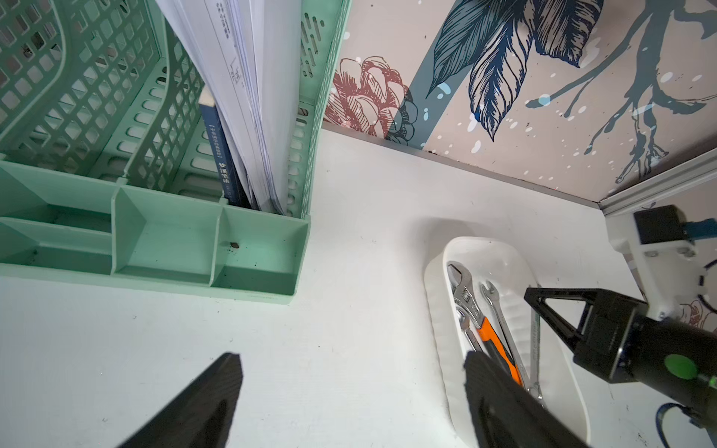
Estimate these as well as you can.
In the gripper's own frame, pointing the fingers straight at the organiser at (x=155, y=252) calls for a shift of 20.3 cm left and 5.7 cm down.
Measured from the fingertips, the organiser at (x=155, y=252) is 26.0 cm away.
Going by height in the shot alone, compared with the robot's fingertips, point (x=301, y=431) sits lower.
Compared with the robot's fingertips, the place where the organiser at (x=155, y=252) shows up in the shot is higher.
